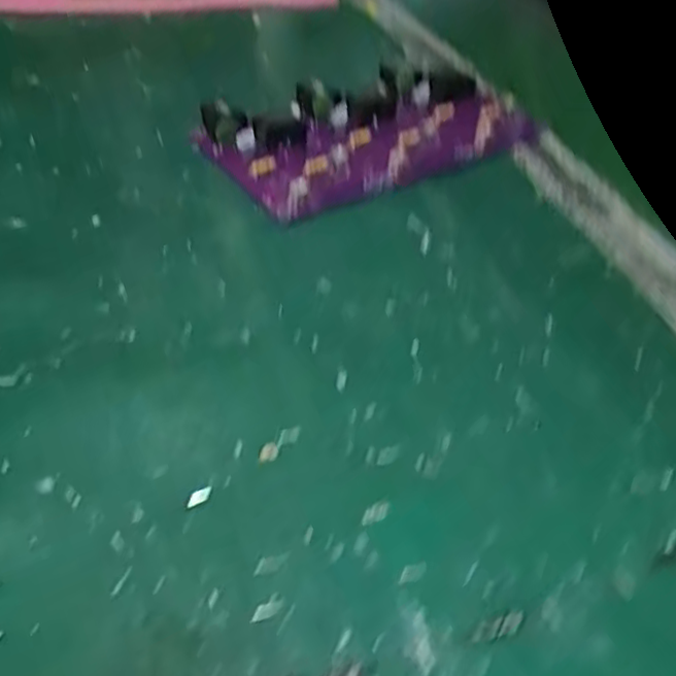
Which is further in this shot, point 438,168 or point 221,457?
point 438,168

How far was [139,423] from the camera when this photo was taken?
1.108ft

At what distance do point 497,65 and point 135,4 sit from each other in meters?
0.44

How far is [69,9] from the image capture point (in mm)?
622

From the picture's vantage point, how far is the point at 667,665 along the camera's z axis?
0.27 metres

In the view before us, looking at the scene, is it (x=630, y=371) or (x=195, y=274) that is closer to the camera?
(x=630, y=371)

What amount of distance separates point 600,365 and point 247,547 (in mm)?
213

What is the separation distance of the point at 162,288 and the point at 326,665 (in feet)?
0.77

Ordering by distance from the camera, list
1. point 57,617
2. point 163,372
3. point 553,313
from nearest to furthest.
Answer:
point 57,617
point 163,372
point 553,313

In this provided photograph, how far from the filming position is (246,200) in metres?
0.50

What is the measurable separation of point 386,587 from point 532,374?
15.0 cm

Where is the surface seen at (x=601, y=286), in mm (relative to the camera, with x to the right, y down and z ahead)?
(160, -31, 439)

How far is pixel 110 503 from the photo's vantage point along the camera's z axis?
0.31 meters

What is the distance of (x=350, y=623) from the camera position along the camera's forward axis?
27.2 centimetres

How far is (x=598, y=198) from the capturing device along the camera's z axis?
1.693ft

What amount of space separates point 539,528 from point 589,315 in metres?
0.16

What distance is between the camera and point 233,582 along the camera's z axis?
28.2 cm

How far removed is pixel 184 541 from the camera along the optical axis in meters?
0.30

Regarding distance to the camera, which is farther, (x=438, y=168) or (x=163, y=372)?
(x=438, y=168)

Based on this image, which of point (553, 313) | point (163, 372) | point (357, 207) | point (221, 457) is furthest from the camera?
point (357, 207)

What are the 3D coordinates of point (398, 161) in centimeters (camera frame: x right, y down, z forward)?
(4.4, -12.9, 53.0)

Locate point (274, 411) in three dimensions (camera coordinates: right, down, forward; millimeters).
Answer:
(-31, 36, 351)

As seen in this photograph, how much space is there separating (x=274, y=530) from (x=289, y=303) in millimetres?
148
